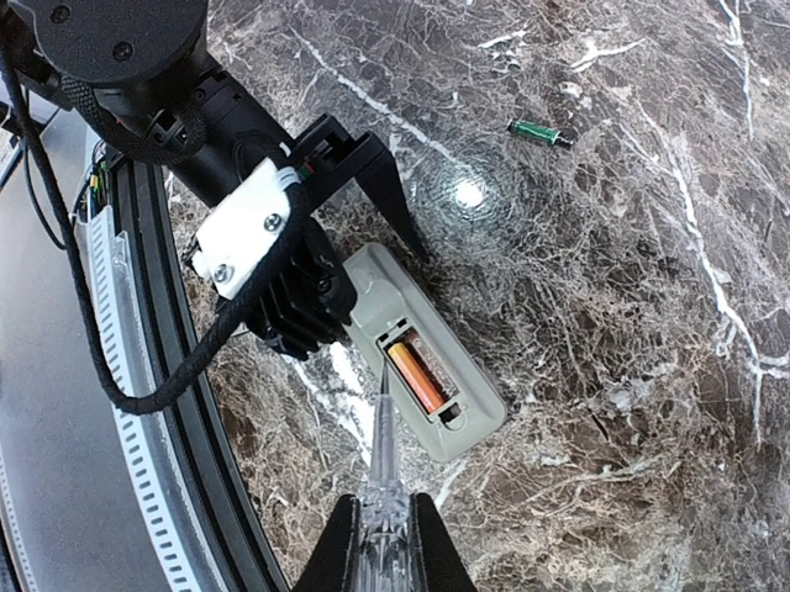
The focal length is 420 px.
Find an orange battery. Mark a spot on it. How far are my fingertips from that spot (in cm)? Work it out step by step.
Where the fingertips would meet: pixel (384, 511), depth ≈ 9.4 cm
Orange battery: pixel (410, 366), depth ≈ 22.7 cm
Forward = object depth - fingertip depth = 22.7 - 9.4 = 13.3 cm
Right of the fingertips ≈ 1.4 cm
Down from the fingertips ≈ -1.4 cm
Straight-line distance = sqrt(forward^2 + right^2 + down^2) = sqrt(13.3^2 + 1.4^2 + (-1.4)^2) = 13.4 cm
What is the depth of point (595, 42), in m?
0.246
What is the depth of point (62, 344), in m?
0.374
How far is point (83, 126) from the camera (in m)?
0.469
